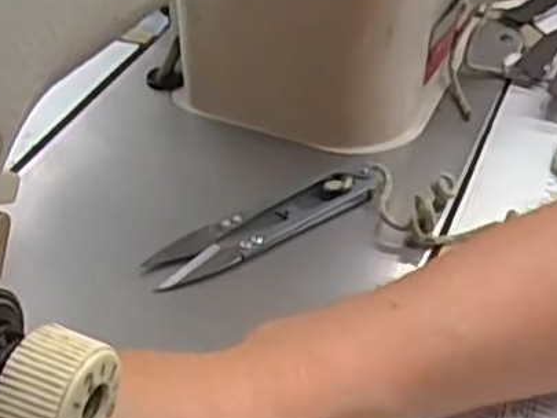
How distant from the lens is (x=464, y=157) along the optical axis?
14.65 inches

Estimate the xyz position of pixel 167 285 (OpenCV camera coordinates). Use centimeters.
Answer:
(-4.2, 2.9, 30.9)

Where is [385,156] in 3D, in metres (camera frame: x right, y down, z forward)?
(0.047, -0.023, 0.364)

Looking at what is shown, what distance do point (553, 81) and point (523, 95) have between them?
0.016 m

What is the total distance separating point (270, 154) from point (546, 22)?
7.45 inches

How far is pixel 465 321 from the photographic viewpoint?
23.9 cm

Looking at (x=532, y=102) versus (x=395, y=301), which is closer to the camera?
(x=395, y=301)

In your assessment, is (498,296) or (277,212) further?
(277,212)

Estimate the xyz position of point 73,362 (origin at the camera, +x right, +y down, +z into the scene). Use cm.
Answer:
(-3.0, 2.3, 12.1)

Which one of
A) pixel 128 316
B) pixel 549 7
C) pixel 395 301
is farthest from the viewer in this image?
pixel 549 7

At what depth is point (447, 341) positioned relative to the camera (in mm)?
233

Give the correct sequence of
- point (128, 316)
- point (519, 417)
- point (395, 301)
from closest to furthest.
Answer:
point (395, 301)
point (519, 417)
point (128, 316)

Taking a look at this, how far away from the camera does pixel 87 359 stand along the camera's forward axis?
12.3cm

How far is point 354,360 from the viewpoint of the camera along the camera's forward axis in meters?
0.224

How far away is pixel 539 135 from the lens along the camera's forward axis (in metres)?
0.390

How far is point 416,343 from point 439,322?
11 mm

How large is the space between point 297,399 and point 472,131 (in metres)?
0.208

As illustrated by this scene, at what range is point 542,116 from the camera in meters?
0.397

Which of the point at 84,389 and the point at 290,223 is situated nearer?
the point at 84,389

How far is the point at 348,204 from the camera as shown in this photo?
13.29 inches

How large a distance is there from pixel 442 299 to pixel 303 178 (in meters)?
0.122

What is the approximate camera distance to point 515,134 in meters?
0.392
